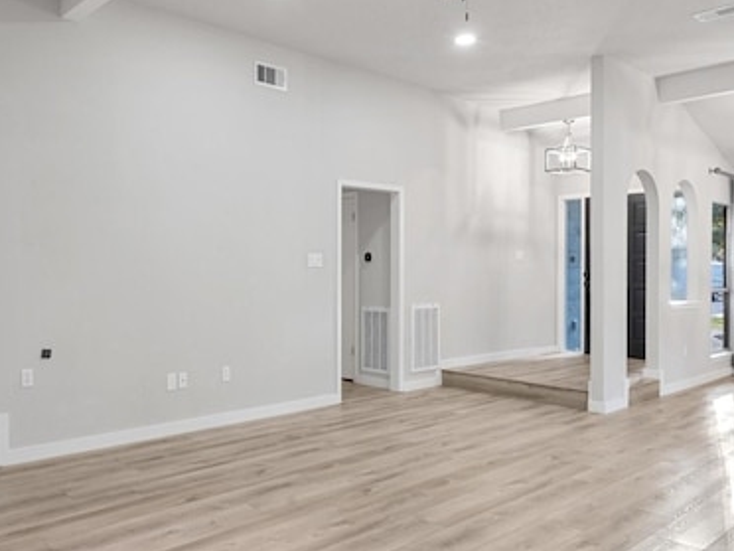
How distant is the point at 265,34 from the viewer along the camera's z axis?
537cm

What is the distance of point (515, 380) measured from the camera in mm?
7036

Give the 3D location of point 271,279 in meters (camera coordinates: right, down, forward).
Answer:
(-0.83, 0.03, 5.67)

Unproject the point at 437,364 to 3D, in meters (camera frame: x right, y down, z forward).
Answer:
(0.74, 0.95, 7.40)

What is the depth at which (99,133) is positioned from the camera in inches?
178

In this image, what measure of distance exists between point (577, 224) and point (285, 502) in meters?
7.19

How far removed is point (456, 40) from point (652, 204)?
3.14 meters

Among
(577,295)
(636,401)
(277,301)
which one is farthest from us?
(577,295)

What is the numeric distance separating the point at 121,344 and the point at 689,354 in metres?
6.28

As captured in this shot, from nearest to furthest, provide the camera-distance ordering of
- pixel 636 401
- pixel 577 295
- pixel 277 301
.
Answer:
pixel 277 301, pixel 636 401, pixel 577 295

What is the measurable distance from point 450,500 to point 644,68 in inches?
189

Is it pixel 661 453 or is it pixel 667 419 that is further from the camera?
pixel 667 419

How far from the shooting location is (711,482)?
4.36 meters

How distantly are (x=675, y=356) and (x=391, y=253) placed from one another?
330 cm

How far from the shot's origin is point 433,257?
24.1 feet

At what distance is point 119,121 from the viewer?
15.2ft

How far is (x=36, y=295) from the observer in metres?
4.24

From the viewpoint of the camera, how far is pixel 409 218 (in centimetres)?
702

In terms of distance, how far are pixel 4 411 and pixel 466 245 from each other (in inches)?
204

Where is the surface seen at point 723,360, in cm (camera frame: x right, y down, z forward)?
(439, 103, 879)

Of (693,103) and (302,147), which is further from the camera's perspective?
(693,103)

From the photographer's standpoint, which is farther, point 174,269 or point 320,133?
point 320,133

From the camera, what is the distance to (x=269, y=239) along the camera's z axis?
222 inches
